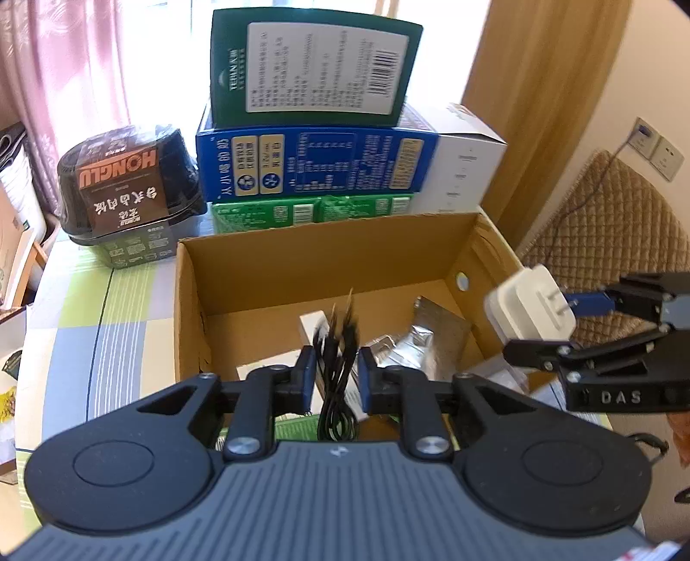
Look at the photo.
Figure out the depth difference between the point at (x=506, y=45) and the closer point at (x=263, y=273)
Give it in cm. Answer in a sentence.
The gap is 11.0 cm.
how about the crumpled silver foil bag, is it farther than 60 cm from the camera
no
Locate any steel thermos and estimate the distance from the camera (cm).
I can't spot any steel thermos.
